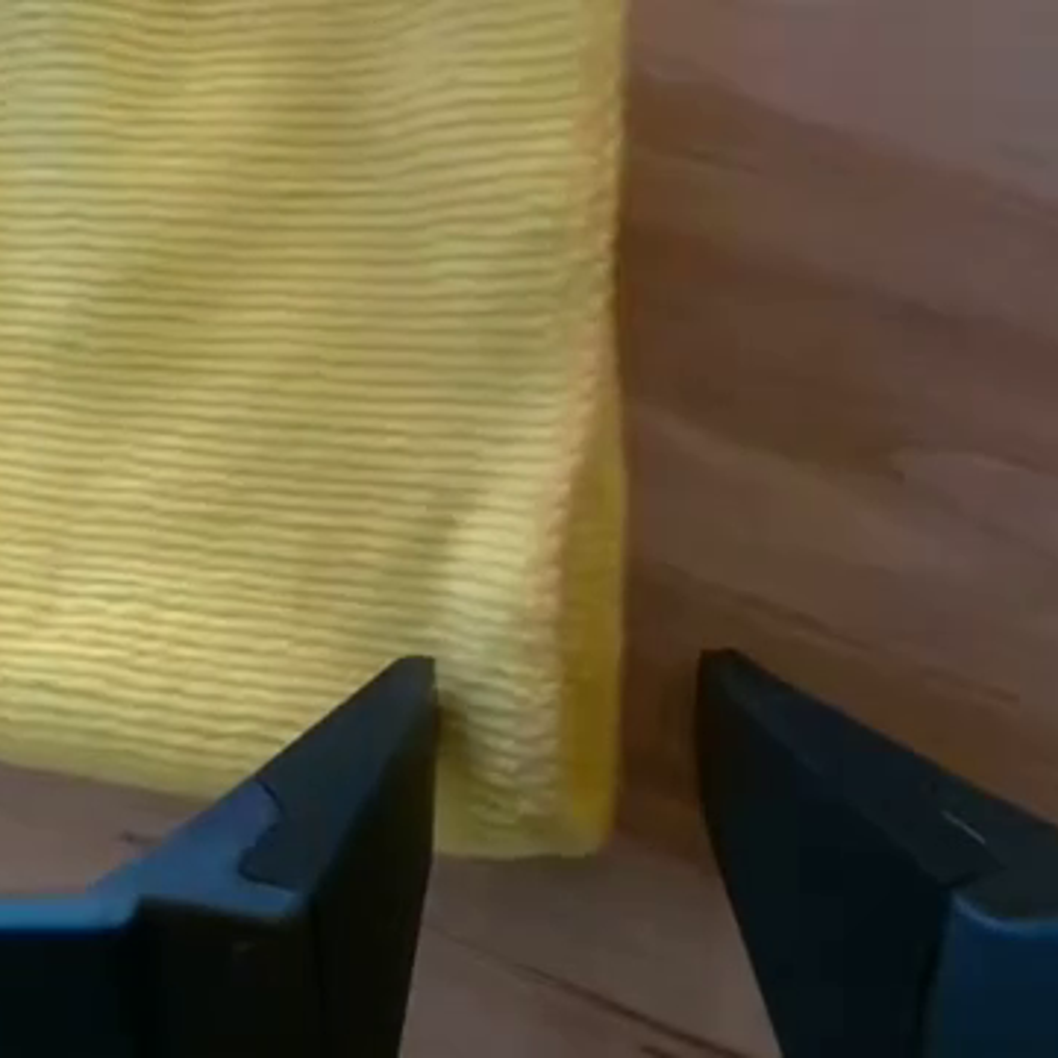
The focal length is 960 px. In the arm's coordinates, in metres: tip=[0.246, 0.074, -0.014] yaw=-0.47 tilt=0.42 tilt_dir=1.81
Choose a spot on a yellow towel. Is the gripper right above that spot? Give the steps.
Yellow towel: at (72, 424)
Spot straight below the gripper: (568, 695)
Offset right in the image ≈ -0.062 m
Offset up in the image ≈ 0.031 m
Image right, in the arm's axes = (cos(yaw), sin(yaw)) = (cos(-0.47), sin(-0.47)) = (0.892, -0.453)
Image up, in the arm's axes = (-sin(yaw), cos(yaw)) = (0.453, 0.892)
Move = offset right * image right + offset up * image up = -0.062 * (0.892, -0.453) + 0.031 * (0.453, 0.892) = (-0.041, 0.056) m
Goal = tip + move = (0.246, 0.074) + (-0.041, 0.056) = (0.205, 0.130) m
Length of the move = sqrt((-0.041)^2 + 0.056^2) = 0.069 m
Lined up (within 0.02 m)? 0.069 >= 0.02, so no
